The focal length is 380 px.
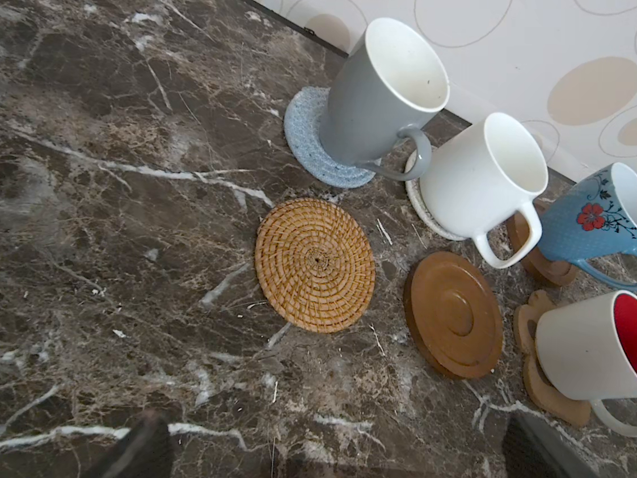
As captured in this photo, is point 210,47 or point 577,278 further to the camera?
point 577,278

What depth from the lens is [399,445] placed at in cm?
28.8

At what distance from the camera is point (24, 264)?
0.757ft

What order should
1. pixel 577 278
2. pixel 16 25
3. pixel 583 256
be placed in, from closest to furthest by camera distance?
pixel 16 25 < pixel 583 256 < pixel 577 278

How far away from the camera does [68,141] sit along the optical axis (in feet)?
0.867

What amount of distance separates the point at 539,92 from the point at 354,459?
47.0 centimetres

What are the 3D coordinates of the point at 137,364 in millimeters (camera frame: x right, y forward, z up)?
(-107, 237, -69)

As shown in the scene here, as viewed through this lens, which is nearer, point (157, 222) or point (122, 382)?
point (122, 382)

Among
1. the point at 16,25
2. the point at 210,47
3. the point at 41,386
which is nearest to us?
the point at 41,386

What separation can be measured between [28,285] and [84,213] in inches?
1.96

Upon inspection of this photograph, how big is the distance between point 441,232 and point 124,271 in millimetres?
284

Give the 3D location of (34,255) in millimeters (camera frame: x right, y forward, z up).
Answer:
(-166, 234, -8)

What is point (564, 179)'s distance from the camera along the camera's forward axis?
0.590 metres

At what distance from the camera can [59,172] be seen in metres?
0.255

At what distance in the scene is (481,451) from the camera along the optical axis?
31.9 cm

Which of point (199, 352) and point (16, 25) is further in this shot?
point (16, 25)

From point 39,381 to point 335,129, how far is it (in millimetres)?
250

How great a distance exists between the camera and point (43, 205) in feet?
0.805

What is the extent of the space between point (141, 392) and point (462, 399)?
0.827ft

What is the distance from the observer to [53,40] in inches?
11.22

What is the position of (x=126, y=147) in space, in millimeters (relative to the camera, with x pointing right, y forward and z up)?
(-137, 280, 62)

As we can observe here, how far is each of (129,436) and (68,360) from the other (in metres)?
0.169

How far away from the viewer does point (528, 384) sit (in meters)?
0.365
